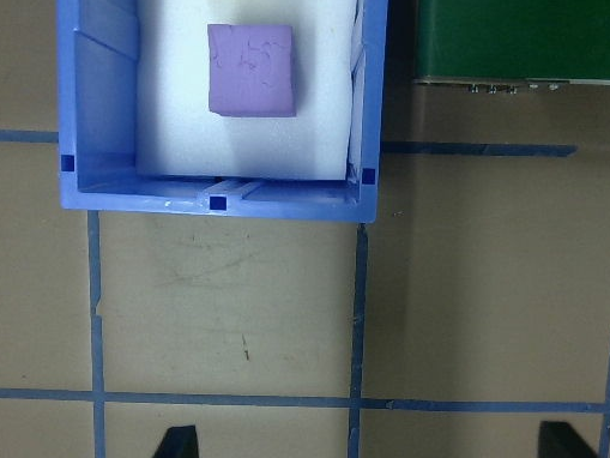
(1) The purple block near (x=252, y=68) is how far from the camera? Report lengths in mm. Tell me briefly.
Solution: Close to 387 millimeters.
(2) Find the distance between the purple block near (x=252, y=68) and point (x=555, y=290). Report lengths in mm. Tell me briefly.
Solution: Roughly 328 millimeters in a straight line.
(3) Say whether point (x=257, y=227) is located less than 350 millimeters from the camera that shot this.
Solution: No.
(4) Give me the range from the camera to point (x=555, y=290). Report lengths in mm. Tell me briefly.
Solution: 493 millimeters from the camera.
